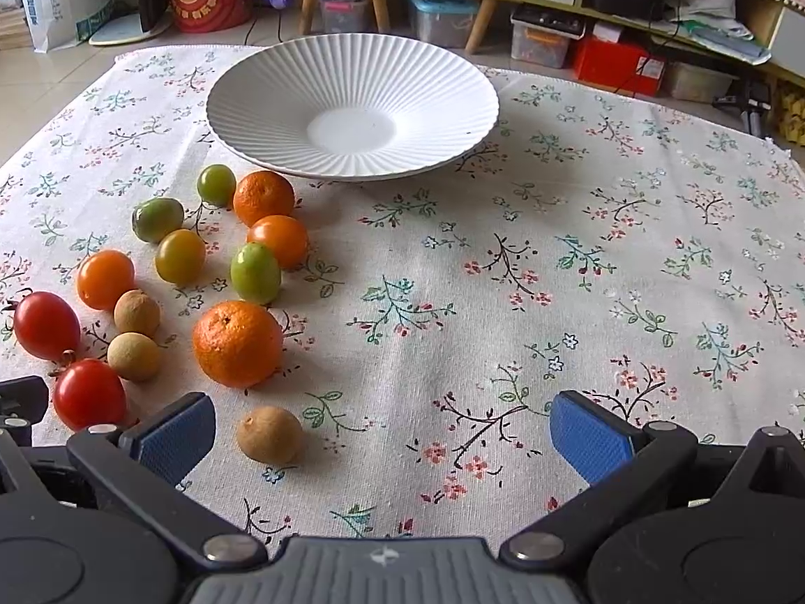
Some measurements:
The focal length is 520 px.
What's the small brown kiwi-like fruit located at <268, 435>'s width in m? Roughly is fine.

0.03

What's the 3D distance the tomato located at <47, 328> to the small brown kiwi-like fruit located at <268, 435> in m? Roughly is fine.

0.13

